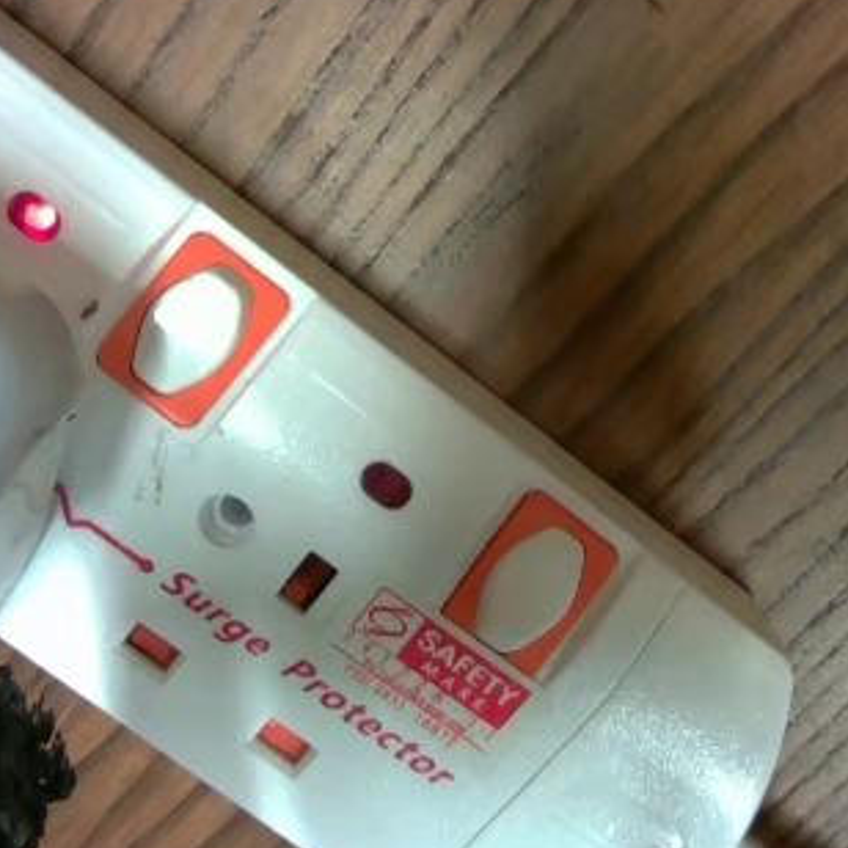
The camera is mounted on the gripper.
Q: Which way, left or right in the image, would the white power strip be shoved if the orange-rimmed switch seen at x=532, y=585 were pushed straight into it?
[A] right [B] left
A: B
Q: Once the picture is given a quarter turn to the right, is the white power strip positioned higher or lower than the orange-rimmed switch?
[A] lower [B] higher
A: B
